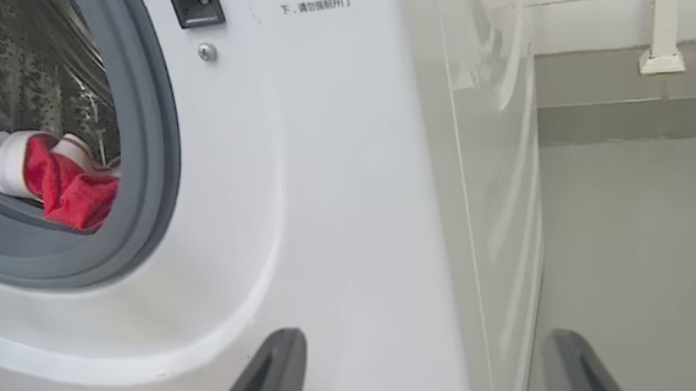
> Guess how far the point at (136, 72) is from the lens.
29.1 centimeters
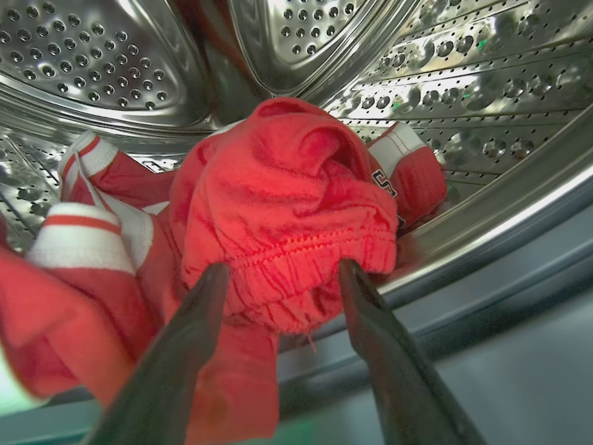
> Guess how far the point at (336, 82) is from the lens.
29.8 centimeters
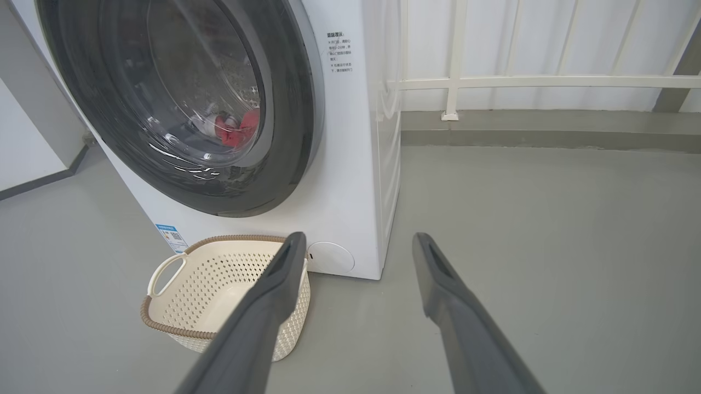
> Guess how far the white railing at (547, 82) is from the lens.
98.1 centimeters
